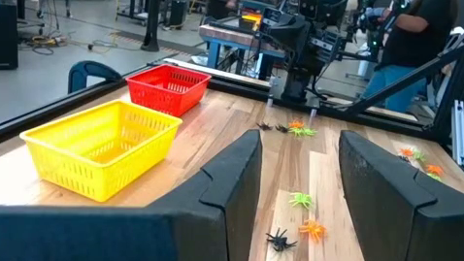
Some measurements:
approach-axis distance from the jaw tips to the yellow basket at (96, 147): 11.0 in.
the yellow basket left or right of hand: Left.
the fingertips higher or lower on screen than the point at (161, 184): Higher.
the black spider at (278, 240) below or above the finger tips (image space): Below.
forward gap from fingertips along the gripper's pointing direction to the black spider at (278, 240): 6.8 in.
